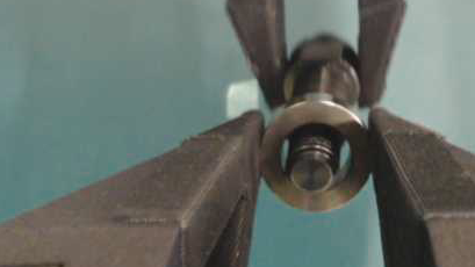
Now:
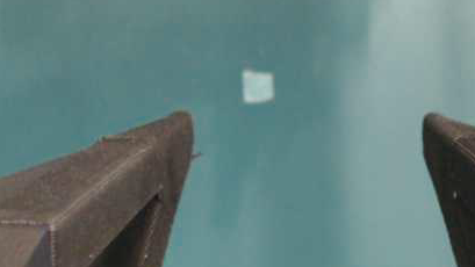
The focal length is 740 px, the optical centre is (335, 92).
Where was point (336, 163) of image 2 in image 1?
out of view
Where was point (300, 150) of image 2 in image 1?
out of view
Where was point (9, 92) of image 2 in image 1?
out of view
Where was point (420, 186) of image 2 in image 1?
out of view
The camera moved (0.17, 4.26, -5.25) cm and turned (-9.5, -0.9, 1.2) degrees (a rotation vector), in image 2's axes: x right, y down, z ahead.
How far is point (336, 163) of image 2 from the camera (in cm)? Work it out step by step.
Same point in image 1: out of view, so can't triangulate
Depth ≈ 28.2 cm
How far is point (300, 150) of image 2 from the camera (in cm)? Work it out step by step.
Same point in image 1: out of view, so can't triangulate
Depth ≈ 28.4 cm
